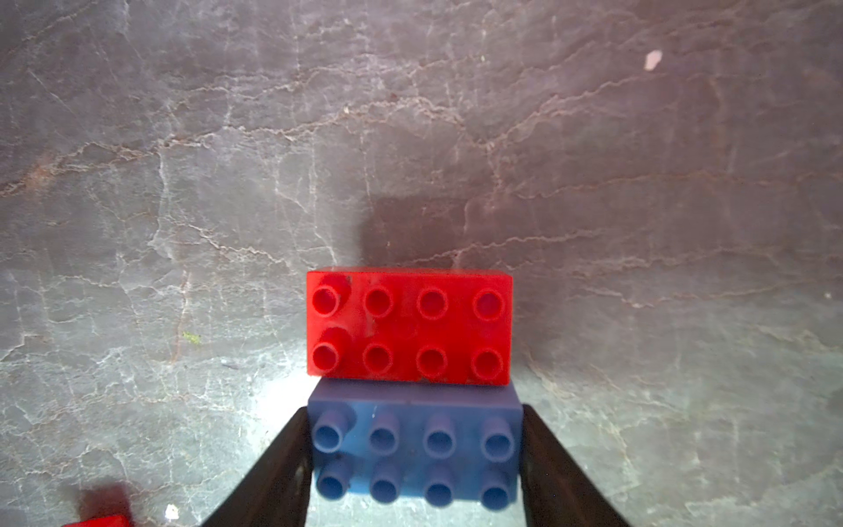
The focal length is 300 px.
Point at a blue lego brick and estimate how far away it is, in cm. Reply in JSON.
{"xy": [402, 438], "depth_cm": 8.6}
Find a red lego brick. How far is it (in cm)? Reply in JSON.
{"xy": [396, 324], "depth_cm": 8.9}
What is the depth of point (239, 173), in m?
0.130
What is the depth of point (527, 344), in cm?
12.6
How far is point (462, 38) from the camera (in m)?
0.120
